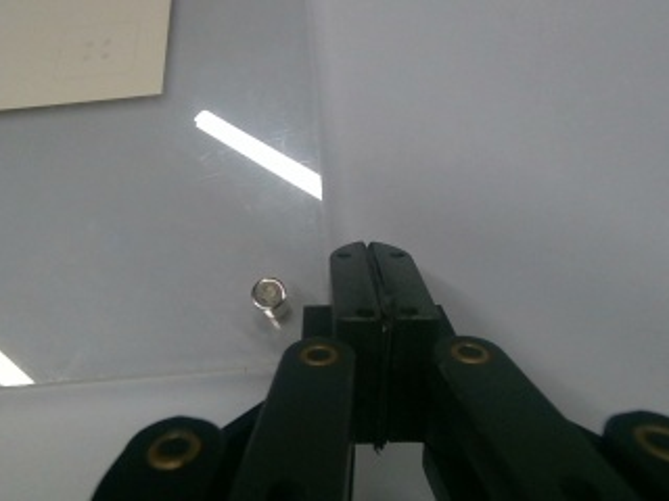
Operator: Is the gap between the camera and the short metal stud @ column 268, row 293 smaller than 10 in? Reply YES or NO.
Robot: YES
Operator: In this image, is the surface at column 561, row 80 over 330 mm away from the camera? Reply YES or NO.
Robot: NO
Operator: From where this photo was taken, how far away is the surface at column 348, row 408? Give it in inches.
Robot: ~2.3 in
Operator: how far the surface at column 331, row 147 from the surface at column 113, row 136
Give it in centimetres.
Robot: ~7.9 cm
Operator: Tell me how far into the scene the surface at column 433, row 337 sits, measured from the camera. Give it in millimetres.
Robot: ~77 mm
